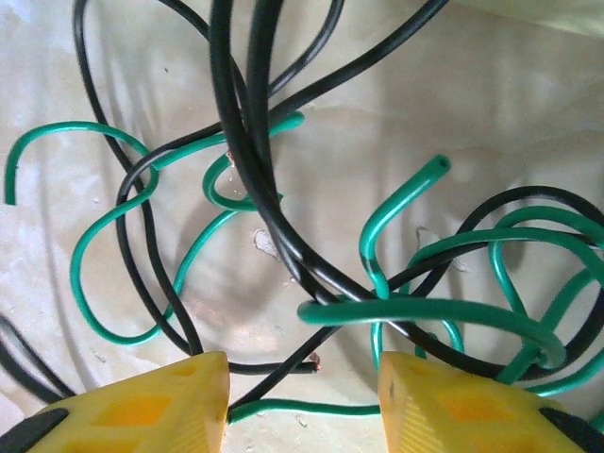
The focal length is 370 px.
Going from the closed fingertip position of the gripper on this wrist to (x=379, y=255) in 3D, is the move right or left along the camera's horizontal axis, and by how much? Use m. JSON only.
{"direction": "right", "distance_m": 0.022}

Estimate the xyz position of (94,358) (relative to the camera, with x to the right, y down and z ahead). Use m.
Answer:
(-0.083, 0.051, 0.147)

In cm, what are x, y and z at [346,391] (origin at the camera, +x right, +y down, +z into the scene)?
(1.4, 5.0, 11.5)

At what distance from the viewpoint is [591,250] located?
0.078 meters

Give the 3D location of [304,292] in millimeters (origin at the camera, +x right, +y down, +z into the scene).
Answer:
(1, 19, 118)

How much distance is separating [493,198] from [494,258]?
0.016 meters

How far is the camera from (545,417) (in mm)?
61

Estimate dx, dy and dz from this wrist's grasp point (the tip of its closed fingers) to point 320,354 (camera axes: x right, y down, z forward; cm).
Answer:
(0.5, 0.4, 2.4)

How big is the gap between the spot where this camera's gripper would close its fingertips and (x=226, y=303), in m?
0.044

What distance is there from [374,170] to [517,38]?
0.050 m

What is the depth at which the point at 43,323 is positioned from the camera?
155 millimetres

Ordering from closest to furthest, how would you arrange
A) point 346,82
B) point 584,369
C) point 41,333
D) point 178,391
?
point 178,391 → point 584,369 → point 346,82 → point 41,333

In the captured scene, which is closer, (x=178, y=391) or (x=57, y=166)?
(x=178, y=391)

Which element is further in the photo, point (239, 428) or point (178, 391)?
point (239, 428)

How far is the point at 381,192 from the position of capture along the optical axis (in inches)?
4.32

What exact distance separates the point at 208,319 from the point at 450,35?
11.6cm

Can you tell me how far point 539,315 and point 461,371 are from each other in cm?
3.7

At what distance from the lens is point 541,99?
0.096 meters

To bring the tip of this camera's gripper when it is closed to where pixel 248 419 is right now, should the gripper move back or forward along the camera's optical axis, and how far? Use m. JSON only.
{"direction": "forward", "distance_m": 0.033}

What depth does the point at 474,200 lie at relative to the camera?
0.334 ft

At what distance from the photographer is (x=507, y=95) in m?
0.098

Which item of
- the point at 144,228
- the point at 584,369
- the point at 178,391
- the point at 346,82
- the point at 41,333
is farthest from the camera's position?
the point at 41,333

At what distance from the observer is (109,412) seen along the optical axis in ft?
0.213

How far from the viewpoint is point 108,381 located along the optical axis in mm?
145

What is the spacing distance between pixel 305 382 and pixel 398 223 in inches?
2.32

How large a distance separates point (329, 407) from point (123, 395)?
6.8cm
